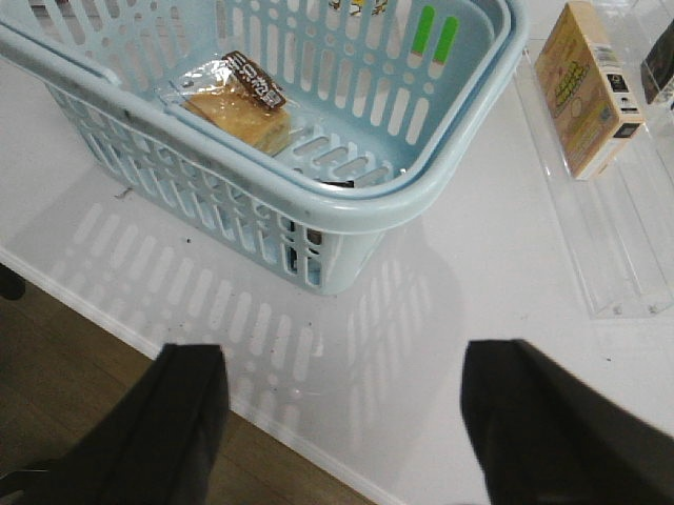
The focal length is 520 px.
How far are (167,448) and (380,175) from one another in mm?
421

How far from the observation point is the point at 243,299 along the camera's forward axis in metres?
0.417

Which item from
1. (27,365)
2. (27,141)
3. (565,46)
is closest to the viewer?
(27,141)

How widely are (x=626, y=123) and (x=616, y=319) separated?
0.163m

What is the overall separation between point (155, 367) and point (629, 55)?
527mm

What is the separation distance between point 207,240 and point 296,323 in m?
0.105

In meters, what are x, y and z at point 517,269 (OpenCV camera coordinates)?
(0.161, 0.026, 0.454)

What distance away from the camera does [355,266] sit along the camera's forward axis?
375mm

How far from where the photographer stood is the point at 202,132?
0.264 metres

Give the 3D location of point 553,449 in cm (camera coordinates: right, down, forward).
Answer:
(3.4, 3.2, 8.0)

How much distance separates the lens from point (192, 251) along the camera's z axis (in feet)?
1.423

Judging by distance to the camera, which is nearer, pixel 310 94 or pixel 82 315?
pixel 82 315

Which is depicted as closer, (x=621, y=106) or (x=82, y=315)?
(x=82, y=315)

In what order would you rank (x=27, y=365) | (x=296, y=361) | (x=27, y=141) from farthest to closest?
(x=27, y=365) > (x=27, y=141) > (x=296, y=361)

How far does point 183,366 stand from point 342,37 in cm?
38.3

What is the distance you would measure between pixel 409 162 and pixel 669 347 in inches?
10.49

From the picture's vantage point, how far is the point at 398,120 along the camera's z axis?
1.560 feet

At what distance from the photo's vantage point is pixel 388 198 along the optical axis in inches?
9.87

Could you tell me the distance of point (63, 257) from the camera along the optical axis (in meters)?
0.422

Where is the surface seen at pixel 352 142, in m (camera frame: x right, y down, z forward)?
(0.018, -0.094, 0.498)

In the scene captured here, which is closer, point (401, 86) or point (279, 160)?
point (401, 86)

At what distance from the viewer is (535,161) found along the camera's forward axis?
1.697ft

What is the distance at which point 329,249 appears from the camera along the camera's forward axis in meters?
0.325
